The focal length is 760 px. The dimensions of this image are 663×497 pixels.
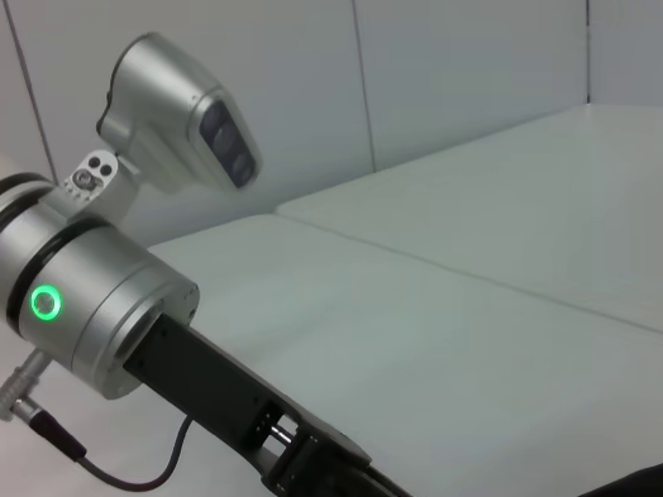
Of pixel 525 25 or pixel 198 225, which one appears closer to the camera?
pixel 198 225

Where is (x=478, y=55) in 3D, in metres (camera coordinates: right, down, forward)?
(0.209, -0.275, 1.087)

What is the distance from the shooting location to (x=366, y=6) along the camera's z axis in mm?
975

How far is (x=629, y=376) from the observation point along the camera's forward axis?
454mm

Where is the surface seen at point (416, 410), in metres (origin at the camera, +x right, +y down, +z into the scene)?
(0.051, 0.097, 0.455)

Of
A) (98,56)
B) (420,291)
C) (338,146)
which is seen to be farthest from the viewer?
(338,146)

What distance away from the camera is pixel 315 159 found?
99.9 centimetres

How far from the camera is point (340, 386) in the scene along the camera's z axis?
0.50m

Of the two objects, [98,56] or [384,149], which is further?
[384,149]

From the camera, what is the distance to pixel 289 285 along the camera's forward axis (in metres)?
0.69

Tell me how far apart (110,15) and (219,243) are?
0.27 m

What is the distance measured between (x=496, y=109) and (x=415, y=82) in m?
0.16

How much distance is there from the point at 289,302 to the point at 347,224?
8.03 inches

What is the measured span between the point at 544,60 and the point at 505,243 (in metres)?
0.55

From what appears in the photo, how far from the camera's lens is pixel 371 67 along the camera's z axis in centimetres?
100.4

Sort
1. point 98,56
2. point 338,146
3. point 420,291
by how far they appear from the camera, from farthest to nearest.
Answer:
point 338,146, point 98,56, point 420,291

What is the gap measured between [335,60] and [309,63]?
0.04 meters

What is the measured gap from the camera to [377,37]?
1.00 meters

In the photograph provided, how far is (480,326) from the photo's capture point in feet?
1.79

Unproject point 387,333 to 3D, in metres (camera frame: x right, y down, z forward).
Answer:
(0.041, 0.062, 0.562)

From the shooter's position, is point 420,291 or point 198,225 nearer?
point 420,291

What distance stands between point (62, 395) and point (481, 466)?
30.9cm

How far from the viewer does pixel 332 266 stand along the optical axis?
71.5 centimetres
